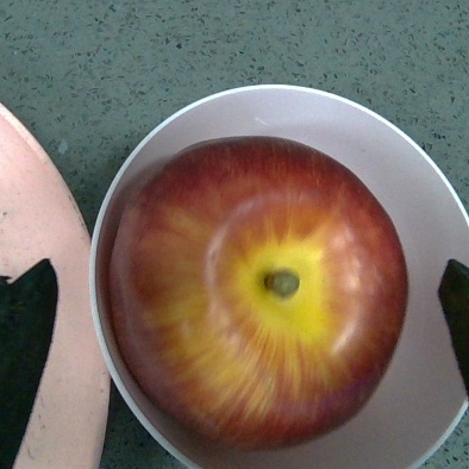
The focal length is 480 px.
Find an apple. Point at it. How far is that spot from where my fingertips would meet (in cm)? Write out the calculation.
Where the fingertips would meet: at (248, 276), depth: about 10.2 cm
Apple: at (257, 273), depth: about 10.3 cm
Forward = object depth - fingertip depth = 10.3 - 10.2 = 0.1 cm
Right of the fingertips: about 0.2 cm
Down from the fingertips: about -0.1 cm
Straight-line distance = sqrt(forward^2 + right^2 + down^2) = sqrt(0.1^2 + 0.2^2 + (-0.1)^2) = 0.2 cm
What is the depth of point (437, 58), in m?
0.235
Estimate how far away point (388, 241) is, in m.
0.112
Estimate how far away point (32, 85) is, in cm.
19.1
